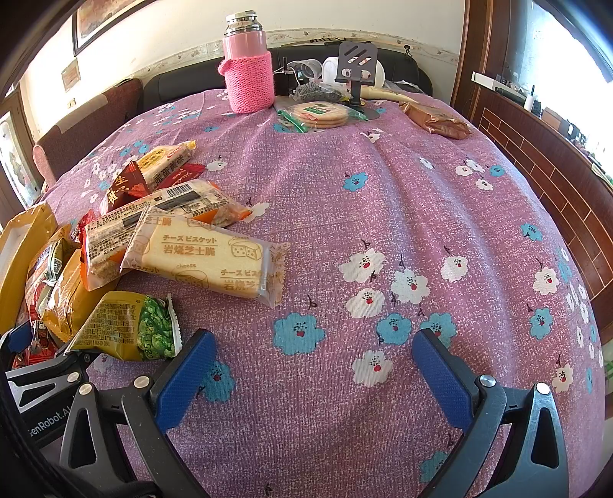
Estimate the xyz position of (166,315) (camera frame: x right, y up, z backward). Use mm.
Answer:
(-77, -27, -104)

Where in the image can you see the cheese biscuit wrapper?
(207, 260)

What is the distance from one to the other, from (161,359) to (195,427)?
4.1 cm

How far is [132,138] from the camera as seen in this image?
33.3 centimetres

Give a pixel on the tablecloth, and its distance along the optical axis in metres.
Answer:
(383, 199), 0.168 metres

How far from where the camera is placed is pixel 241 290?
11.7cm

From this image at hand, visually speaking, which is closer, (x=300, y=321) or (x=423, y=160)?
(x=300, y=321)

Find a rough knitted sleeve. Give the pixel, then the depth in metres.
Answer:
(249,82), 0.273 metres

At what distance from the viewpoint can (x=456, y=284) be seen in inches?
4.86

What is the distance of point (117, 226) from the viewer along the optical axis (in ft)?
0.371

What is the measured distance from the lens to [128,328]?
0.088 meters

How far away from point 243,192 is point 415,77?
55.54 inches

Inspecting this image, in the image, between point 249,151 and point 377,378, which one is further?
point 249,151

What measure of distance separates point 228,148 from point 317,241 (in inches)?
6.63

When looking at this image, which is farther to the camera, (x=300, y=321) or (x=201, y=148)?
(x=201, y=148)

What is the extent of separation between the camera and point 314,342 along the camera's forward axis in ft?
0.368

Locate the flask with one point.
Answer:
(245, 35)

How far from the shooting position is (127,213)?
0.124 m

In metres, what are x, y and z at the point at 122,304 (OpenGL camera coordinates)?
(-0.097, -0.021, -0.090)

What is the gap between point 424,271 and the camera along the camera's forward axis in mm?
133

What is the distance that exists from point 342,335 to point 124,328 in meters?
0.112
